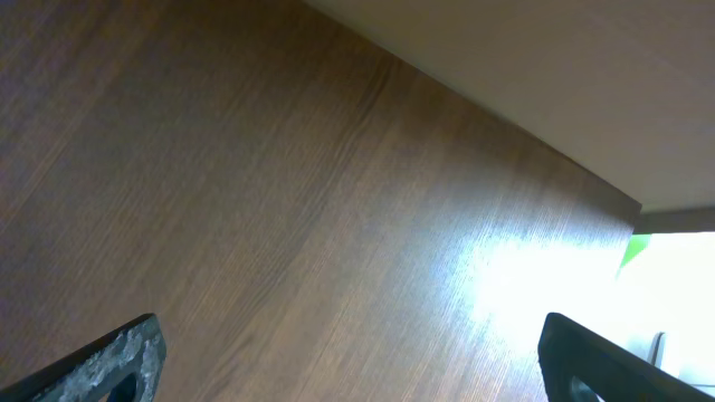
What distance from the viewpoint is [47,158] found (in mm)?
381

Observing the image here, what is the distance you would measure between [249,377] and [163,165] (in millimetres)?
249

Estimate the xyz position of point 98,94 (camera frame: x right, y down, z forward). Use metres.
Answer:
(-0.282, -0.117, 0.397)

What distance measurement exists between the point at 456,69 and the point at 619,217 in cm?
29.9

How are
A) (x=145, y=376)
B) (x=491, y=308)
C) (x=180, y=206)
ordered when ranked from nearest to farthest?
(x=145, y=376)
(x=180, y=206)
(x=491, y=308)

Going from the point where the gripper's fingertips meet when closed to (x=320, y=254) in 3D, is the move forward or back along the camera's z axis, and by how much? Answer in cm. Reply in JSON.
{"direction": "forward", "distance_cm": 31.8}

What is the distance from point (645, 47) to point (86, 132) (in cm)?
54.1

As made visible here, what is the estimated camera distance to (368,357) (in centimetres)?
40.7

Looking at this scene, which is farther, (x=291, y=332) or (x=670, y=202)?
(x=670, y=202)

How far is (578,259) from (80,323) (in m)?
0.579

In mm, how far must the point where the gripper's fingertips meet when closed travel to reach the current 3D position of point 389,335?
344

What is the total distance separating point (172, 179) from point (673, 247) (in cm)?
63.7

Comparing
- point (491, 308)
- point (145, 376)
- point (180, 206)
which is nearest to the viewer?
point (145, 376)

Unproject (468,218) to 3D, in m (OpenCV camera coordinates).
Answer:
(0.141, 0.023, 0.448)

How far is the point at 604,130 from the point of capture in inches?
15.73

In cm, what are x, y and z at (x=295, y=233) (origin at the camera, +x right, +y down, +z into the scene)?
(-6.7, 3.8, 41.2)

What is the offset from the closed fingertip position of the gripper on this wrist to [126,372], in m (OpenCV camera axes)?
(-0.050, 0.003, -0.016)

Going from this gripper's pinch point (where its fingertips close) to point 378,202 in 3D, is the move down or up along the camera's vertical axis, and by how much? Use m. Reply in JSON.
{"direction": "up", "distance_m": 0.032}

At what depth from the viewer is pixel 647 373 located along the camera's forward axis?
0.064 metres

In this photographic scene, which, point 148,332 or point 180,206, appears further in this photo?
point 180,206

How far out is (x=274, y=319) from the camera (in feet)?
1.300

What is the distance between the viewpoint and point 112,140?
1.290 feet

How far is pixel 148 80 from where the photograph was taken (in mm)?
407

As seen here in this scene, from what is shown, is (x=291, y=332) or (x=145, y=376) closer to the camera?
(x=145, y=376)

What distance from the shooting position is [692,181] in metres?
0.406

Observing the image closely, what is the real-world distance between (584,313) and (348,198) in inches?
13.23

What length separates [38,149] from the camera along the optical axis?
0.380m
